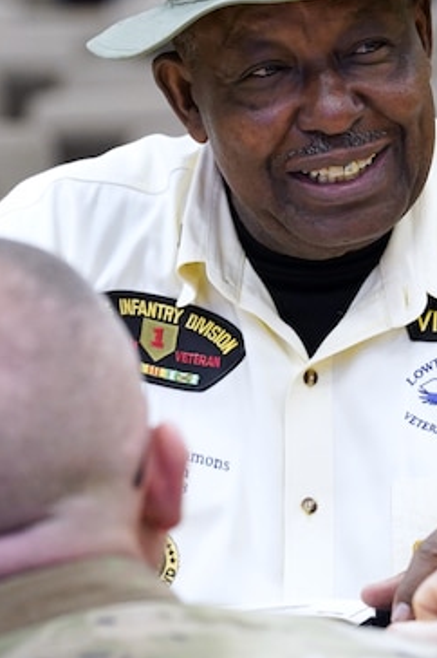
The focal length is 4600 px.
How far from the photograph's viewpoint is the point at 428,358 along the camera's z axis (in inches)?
192

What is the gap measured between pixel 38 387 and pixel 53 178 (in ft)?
7.20

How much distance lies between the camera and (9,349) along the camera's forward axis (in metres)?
3.10

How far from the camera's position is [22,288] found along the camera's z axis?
3.18 m

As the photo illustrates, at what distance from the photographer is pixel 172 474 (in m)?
3.19

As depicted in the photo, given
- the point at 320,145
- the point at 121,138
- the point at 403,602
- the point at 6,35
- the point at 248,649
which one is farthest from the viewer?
the point at 6,35

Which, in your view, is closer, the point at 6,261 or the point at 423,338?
the point at 6,261

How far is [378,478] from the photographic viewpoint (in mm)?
4752

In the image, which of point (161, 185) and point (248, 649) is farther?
point (161, 185)

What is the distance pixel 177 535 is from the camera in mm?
4791

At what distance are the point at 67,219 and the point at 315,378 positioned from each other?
443 millimetres

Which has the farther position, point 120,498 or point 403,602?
point 403,602

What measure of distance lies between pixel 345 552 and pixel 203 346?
1.10ft

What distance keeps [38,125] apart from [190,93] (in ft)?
12.4

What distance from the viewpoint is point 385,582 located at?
4097 mm

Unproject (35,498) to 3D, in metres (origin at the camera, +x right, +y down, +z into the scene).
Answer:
(-0.12, 0.11, 3.05)

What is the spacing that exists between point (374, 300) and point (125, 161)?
0.53 m

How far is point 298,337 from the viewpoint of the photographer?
4.90 meters

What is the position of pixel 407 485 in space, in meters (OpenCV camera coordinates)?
(0.19, 0.16, 4.70)

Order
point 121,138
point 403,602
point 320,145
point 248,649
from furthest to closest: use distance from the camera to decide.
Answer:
point 121,138
point 320,145
point 403,602
point 248,649

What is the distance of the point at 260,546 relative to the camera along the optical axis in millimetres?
4752

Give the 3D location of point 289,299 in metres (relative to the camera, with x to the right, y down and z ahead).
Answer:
(0.08, -0.03, 4.98)

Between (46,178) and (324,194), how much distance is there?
0.53 meters
